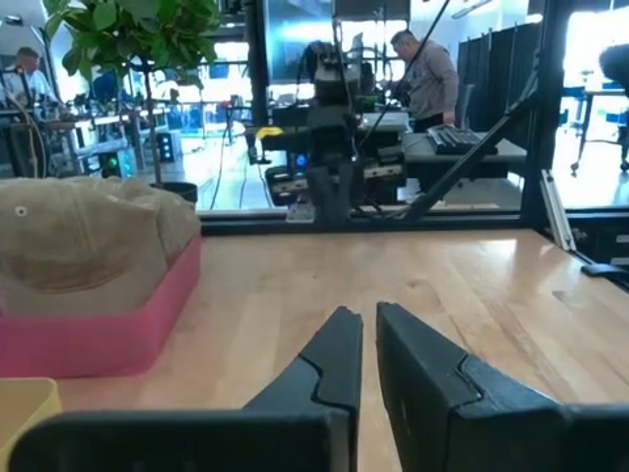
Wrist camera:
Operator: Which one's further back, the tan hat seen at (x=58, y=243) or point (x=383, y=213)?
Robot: Point (x=383, y=213), it's more distant.
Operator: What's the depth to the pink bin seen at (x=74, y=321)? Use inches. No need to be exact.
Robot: It's about 14 inches away.
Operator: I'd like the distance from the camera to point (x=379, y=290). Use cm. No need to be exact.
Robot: About 54 centimetres from the camera.
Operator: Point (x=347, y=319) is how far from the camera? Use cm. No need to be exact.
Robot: Approximately 9 centimetres.
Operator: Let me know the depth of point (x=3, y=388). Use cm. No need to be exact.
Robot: Point (x=3, y=388) sits about 28 centimetres away.
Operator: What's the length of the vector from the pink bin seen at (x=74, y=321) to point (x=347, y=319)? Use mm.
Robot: Best guess: 353 millimetres.
